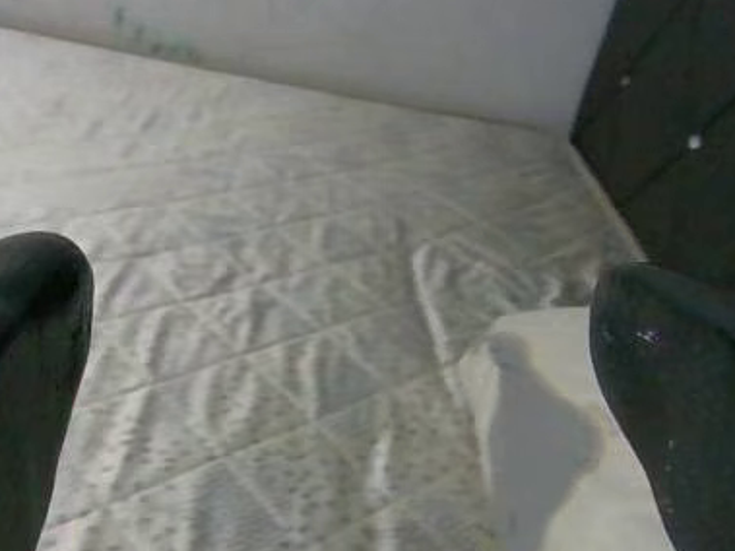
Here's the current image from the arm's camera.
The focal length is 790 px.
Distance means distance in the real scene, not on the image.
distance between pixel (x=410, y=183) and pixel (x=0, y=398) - 44.6 inches
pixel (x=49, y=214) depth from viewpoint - 34.9 inches
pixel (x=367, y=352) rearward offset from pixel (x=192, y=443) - 6.7 inches
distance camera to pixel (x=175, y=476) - 24.1 inches
